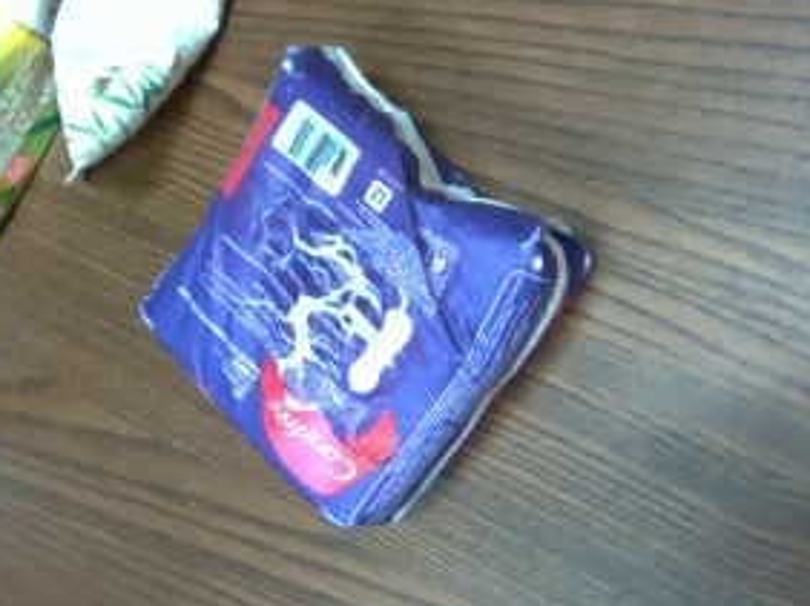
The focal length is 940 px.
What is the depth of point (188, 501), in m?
0.415
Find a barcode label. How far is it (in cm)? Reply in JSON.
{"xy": [305, 139], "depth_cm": 32.2}
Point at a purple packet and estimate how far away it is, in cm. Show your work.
Location: (363, 291)
Edge pixels: (219, 191), (486, 404)
Size in pixels = √((486 - 219)² + (404 - 191)²) = 342 px
Physical size ≈ 12.2 cm
Depth = focal length · physical size / size in pixels = 940 · 12.2 / 342 = 33.5 cm
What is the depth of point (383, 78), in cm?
37.8
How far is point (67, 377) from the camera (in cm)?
45.0
